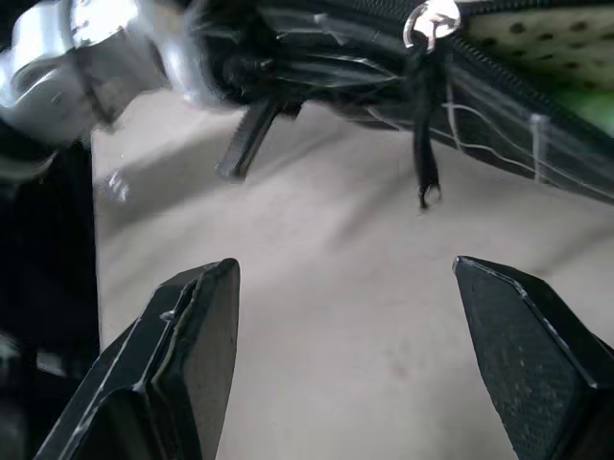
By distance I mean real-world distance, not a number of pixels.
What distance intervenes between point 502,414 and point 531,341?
2.1 centimetres

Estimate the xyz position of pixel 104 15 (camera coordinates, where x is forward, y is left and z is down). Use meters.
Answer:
(0.194, 0.103, -0.112)

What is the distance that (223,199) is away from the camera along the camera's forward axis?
0.277m

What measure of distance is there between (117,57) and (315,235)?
0.490ft

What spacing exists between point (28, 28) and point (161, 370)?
239mm

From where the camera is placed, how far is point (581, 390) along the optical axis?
0.186 feet

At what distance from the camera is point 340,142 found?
0.258 metres

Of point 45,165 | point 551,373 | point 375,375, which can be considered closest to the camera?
point 551,373

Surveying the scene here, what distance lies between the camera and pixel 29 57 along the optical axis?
0.669ft

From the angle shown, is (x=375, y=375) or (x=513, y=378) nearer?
(x=513, y=378)

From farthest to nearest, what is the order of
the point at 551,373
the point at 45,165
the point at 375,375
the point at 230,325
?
the point at 45,165, the point at 375,375, the point at 230,325, the point at 551,373

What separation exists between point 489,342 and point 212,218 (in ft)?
0.719

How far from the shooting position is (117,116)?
0.804 feet

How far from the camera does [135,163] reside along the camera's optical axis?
0.340 meters

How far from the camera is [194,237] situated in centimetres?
27.1

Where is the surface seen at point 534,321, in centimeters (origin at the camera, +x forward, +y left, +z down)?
(6.7, -4.2, 1.6)

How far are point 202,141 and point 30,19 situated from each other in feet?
0.444

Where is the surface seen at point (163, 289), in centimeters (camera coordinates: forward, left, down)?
(7.4, 2.7, 1.2)

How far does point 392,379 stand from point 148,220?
222 millimetres

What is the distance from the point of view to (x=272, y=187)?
0.264m

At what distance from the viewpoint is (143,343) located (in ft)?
0.204

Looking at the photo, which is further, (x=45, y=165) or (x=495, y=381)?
(x=45, y=165)

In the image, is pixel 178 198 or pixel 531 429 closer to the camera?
pixel 531 429
